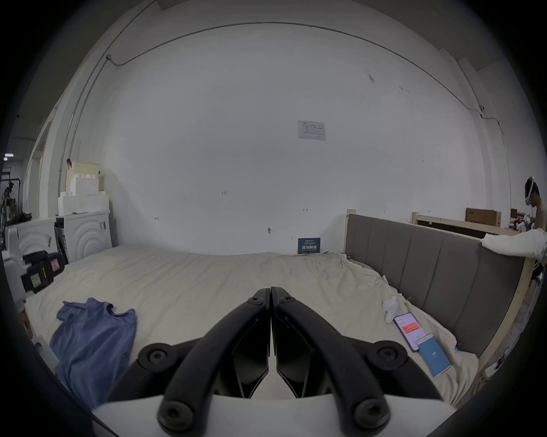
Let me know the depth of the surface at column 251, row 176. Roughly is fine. Roughly 46 in.
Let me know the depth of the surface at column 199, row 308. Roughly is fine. Roughly 19 in.
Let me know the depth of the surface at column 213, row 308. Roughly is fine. Roughly 20 in.
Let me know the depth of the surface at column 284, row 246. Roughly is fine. Roughly 48 in.
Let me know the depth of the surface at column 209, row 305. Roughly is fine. Roughly 20 in.
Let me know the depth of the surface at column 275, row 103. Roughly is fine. Roughly 43 in.
